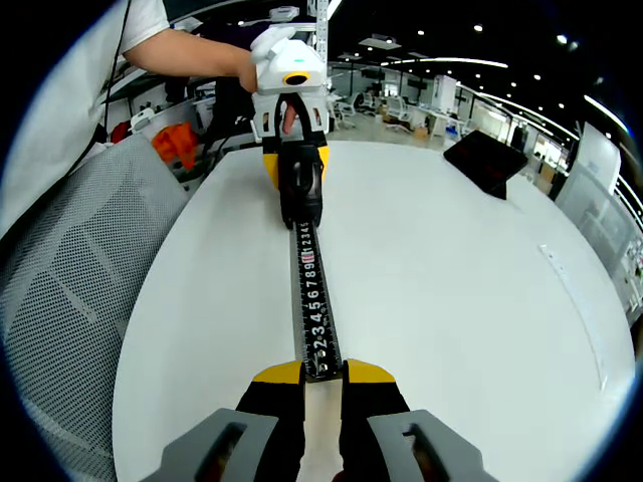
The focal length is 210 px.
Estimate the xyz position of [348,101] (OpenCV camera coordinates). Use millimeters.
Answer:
(563, -3751, 4230)

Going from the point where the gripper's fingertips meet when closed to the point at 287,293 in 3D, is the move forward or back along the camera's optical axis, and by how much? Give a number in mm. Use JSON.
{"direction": "forward", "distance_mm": 47}

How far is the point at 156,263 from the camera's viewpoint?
190mm

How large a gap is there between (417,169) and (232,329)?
42.7 centimetres

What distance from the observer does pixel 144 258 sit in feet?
0.661

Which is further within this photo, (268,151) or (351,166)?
(351,166)

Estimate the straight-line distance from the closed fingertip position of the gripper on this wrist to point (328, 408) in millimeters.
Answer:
39

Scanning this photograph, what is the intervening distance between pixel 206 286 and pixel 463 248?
27.9 cm

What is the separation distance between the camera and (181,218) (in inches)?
10.12

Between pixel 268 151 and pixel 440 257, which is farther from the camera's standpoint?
pixel 268 151

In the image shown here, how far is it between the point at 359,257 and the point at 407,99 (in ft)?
18.858

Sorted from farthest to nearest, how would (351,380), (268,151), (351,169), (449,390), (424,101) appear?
(424,101) → (351,169) → (268,151) → (449,390) → (351,380)

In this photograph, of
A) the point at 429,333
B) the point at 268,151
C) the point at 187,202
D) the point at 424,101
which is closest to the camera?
the point at 429,333

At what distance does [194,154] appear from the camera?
84.0 cm

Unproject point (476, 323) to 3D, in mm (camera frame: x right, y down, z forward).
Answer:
(135, 62, 147)

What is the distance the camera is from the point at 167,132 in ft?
2.294

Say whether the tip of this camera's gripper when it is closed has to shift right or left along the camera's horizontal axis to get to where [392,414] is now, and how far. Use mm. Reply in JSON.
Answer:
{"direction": "right", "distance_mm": 21}

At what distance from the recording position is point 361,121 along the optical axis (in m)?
3.886

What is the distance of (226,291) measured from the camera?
0.561ft

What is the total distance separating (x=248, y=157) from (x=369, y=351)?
0.467m

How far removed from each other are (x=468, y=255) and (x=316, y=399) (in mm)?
215

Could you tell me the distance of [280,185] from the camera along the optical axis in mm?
220

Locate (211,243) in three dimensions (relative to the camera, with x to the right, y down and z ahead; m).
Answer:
(-0.129, -0.012, 0.218)

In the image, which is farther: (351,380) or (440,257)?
(440,257)

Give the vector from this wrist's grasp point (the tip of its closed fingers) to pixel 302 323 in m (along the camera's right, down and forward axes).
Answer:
(-0.019, -0.015, 0.012)

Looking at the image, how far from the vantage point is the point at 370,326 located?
15.2 cm

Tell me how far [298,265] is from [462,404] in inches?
6.95
